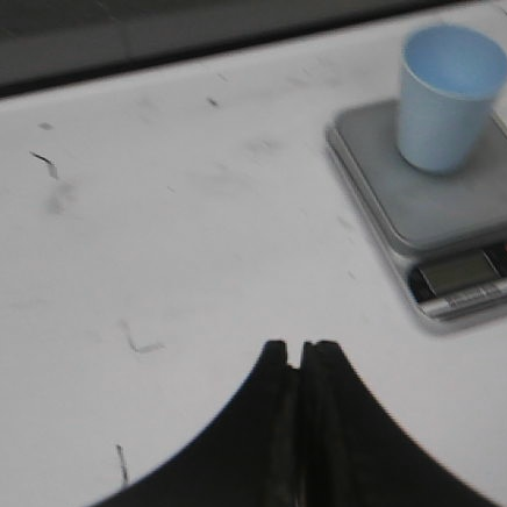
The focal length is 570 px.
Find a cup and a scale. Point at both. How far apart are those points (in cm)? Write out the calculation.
Cup: pixel (455, 69), depth ~ 42.7 cm
Scale: pixel (473, 238), depth ~ 42.7 cm
Offset in the image plane ~ 12.7 cm
Depth offset = 42.7 - 42.7 = 0.0 cm
Straight-line distance = sqrt(offset in the image plane**2 + depth offset**2) = sqrt(12.7**2 + 0.0**2) = 12.7 cm
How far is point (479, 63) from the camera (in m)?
0.41
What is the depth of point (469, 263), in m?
0.42
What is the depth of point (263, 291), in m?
0.42
